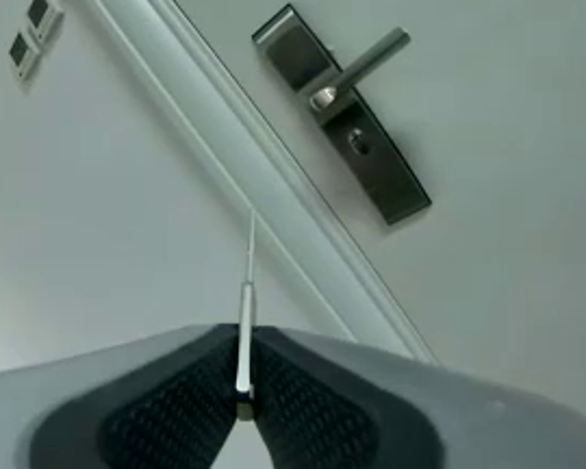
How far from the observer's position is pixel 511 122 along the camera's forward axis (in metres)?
0.366

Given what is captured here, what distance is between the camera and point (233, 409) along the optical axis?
11.2 cm

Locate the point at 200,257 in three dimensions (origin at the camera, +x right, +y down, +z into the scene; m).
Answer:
(-0.167, 0.045, 0.592)

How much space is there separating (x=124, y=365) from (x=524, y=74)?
46.9cm

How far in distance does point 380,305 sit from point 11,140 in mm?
868

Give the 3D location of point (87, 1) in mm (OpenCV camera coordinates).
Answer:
(-332, -369, 381)

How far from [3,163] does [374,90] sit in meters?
0.882

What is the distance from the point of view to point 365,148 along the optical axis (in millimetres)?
419

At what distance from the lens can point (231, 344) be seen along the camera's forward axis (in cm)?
10.5

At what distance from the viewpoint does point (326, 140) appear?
0.436 meters

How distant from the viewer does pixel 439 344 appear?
569 mm

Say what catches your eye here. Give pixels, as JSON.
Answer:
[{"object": "key", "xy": [248, 313]}]

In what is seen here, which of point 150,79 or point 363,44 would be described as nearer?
point 363,44

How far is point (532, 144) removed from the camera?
14.63 inches

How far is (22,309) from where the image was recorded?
3.128 ft

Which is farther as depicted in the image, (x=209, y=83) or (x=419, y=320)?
(x=419, y=320)

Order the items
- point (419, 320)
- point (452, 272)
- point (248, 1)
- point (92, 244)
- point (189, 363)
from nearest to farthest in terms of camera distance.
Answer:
point (189, 363), point (248, 1), point (452, 272), point (419, 320), point (92, 244)

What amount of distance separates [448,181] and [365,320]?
0.263 metres
